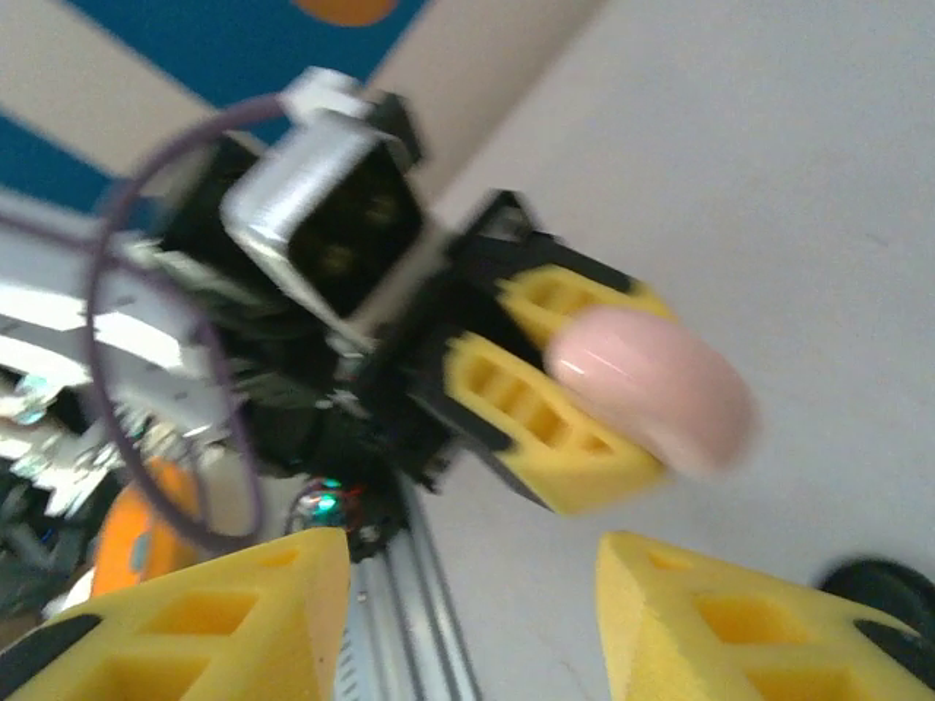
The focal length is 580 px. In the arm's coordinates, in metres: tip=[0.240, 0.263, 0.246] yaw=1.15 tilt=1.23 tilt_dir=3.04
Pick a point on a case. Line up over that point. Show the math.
Case: at (653, 386)
Going straight down, the gripper lands at: (856, 690)
Offset right in the picture ≈ 0.025 m, ignoring height (the point only appears left of the landing spot because of the viewpoint)
Offset up in the picture ≈ 0.037 m
Picture right, in the arm's axes = (cos(yaw), sin(yaw)) = (cos(1.15), sin(1.15)) = (0.408, 0.913)
Picture up, in the arm's axes = (-sin(yaw), cos(yaw)) = (-0.913, 0.408)
Move = offset right × picture right + offset up × picture up = 0.025 × (0.408, 0.913) + 0.037 × (-0.913, 0.408) = (-0.024, 0.038) m
Goal = tip + move = (0.240, 0.263) + (-0.024, 0.038) = (0.216, 0.301) m
Distance to move = √((-0.024)² + 0.038²) = 0.045 m
Lined up already (within 0.02 m)? 0.045 ≥ 0.02, so no
